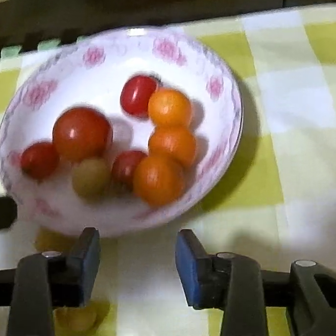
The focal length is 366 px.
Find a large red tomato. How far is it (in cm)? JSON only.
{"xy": [82, 132], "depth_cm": 24.9}
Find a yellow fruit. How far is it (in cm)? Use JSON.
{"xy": [50, 238], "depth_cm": 23.9}
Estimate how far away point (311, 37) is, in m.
0.294
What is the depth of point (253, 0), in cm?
31.4
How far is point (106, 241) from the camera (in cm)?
24.7
